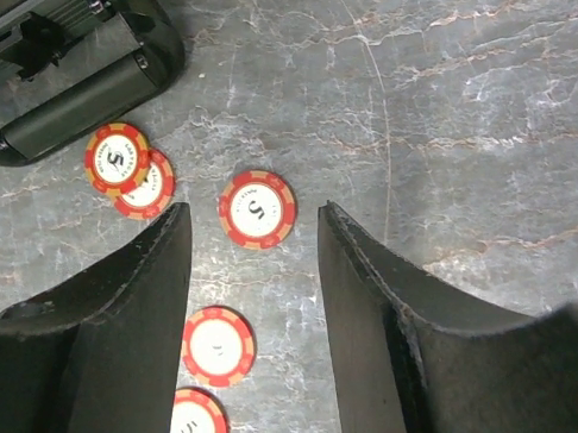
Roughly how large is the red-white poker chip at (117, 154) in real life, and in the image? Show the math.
Actual size ~ 4.0 cm
Endpoints: (117, 123), (117, 195)
Size in the image = 195 - 123 = 72 px
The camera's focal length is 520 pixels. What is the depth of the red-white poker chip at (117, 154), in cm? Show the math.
Distance from the camera = focal length * actual size / size in the image = 520 * 4.0 / 72 = 28.9 cm
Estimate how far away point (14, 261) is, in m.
0.300
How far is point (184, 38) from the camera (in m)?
0.281
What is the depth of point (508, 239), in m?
0.230
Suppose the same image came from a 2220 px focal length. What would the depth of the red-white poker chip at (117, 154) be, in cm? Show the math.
Distance from the camera = focal length * actual size / size in the image = 2220 * 4.0 / 72 = 123.3 cm
